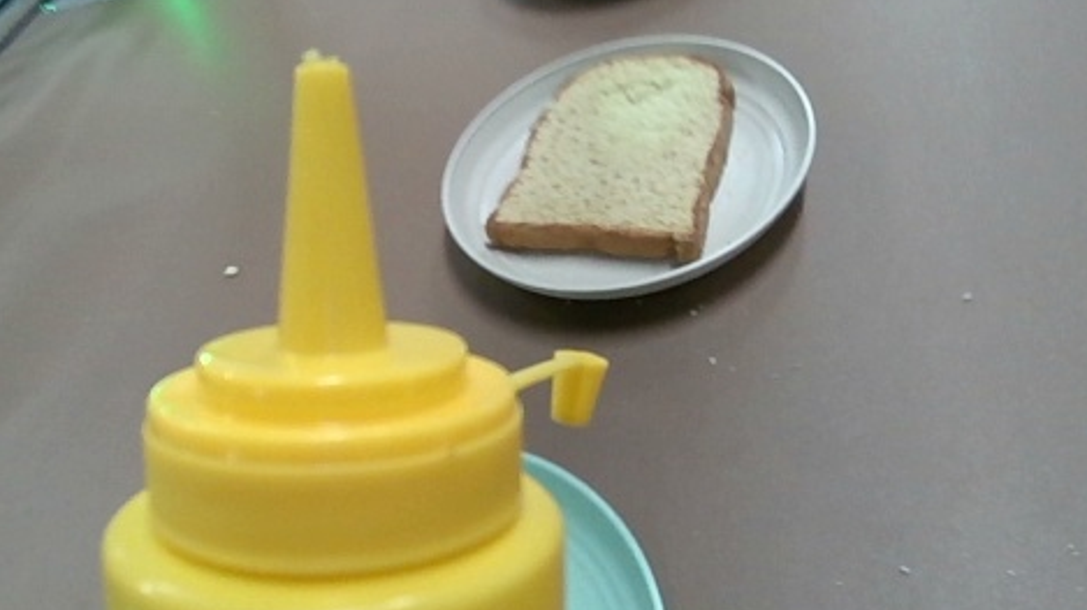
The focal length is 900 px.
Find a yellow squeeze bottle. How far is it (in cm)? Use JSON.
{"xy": [334, 562], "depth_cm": 8.4}
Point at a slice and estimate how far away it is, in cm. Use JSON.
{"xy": [629, 147], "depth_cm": 48.6}
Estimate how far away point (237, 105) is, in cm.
69.2
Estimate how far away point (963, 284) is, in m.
0.393
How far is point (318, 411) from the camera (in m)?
0.087
